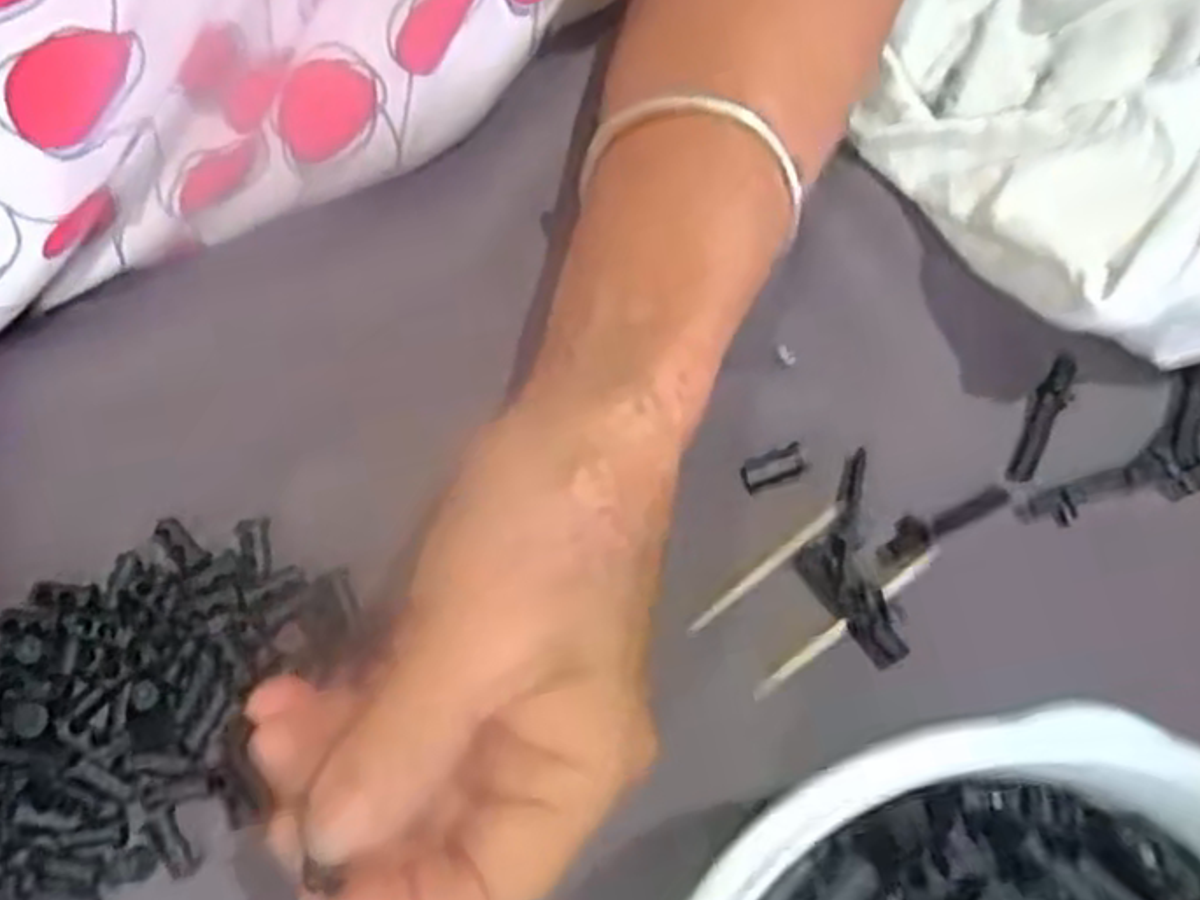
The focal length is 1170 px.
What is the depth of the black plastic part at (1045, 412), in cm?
31.2
